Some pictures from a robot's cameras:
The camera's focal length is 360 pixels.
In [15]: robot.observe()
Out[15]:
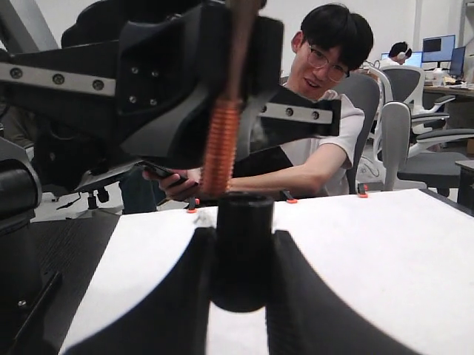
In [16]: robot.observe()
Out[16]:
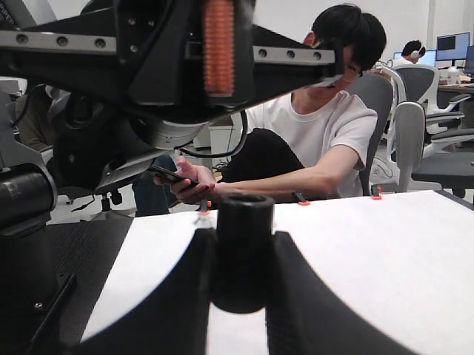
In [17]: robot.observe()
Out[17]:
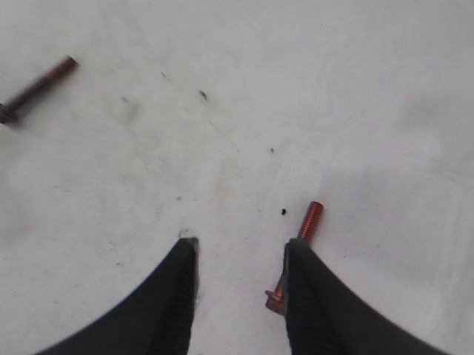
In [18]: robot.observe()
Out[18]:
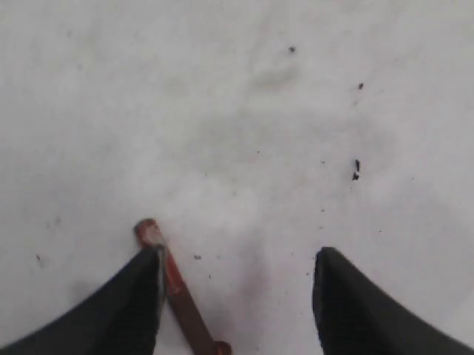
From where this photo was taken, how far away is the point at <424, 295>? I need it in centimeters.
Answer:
20.3
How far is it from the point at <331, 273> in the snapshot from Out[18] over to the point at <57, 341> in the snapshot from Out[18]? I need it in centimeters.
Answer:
6.4
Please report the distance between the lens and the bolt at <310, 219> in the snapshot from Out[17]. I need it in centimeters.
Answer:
24.5
